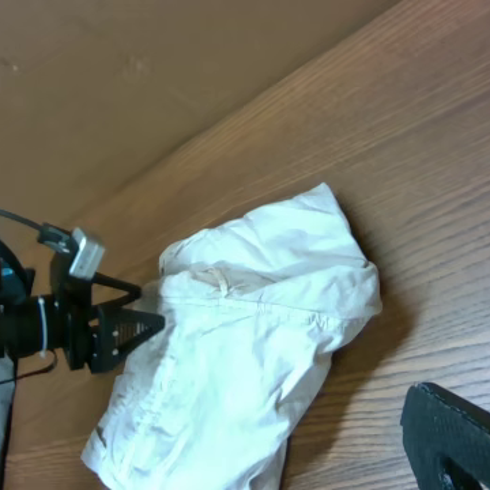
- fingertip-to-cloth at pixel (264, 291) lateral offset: 6 centimeters right.
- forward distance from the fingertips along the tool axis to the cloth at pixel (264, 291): 25 centimeters.
